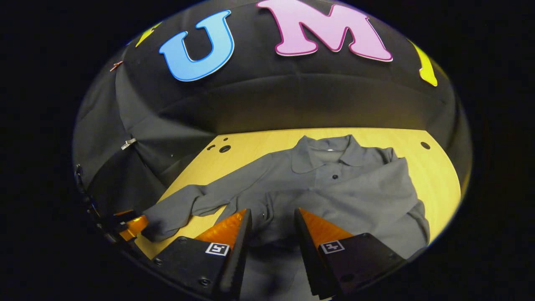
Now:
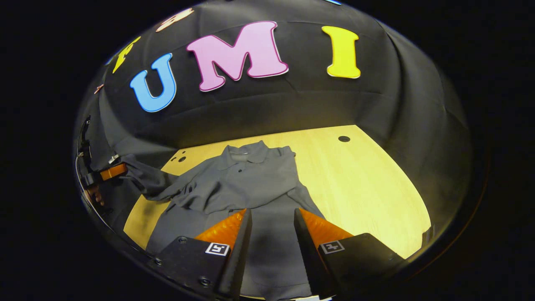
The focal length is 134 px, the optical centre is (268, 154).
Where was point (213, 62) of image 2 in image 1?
[301, 23]
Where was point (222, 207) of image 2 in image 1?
hidden
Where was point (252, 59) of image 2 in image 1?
[355, 35]
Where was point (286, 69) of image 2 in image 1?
[391, 58]
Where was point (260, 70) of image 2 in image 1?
[364, 49]
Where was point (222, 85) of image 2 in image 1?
[313, 53]
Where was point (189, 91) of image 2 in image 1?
[254, 54]
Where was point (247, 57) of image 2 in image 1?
[348, 32]
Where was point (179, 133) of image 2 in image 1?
[224, 113]
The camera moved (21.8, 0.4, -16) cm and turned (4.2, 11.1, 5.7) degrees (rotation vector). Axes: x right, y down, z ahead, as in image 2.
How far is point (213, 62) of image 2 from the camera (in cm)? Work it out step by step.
Match in image 1: (301, 23)
Lens distortion: too large to triangulate
Estimated depth ≈ 36.3 cm
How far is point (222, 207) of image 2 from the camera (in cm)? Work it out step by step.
Match in image 1: hidden, so can't triangulate
Estimated depth ≈ 32.5 cm
